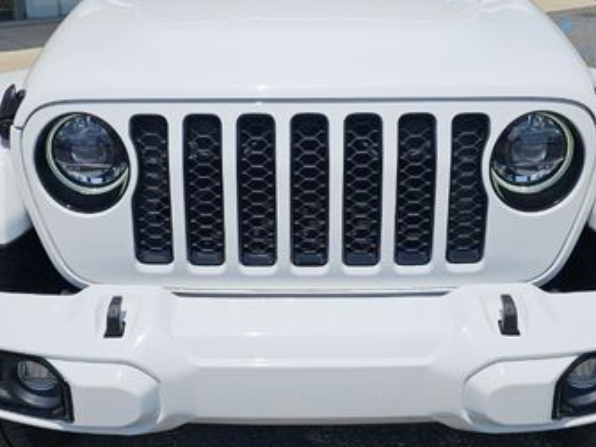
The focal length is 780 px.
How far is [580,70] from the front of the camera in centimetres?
199

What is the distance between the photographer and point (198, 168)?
1894 mm

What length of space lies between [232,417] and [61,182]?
2.31 feet

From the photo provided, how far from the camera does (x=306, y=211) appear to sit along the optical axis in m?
1.93

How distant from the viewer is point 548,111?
1.86m

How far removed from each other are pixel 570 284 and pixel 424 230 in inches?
26.0

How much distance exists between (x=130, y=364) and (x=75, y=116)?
0.61 meters

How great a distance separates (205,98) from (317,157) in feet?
0.99

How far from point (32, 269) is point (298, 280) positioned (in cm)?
83

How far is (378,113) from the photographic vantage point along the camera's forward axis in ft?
5.98

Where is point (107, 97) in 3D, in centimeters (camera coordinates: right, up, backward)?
(-45, 30, -183)

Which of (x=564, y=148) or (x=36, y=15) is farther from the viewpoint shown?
(x=36, y=15)

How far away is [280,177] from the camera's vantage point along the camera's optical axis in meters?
1.87

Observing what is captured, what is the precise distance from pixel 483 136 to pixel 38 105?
3.51 ft

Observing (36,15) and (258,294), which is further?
(36,15)

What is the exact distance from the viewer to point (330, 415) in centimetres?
181

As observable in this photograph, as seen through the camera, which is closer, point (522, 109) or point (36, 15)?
point (522, 109)

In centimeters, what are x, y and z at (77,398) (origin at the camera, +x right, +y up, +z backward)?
(-50, -39, -178)

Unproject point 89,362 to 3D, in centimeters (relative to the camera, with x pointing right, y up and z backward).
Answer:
(-46, -31, -175)

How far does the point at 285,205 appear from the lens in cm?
189

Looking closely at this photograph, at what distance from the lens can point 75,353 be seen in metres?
1.75
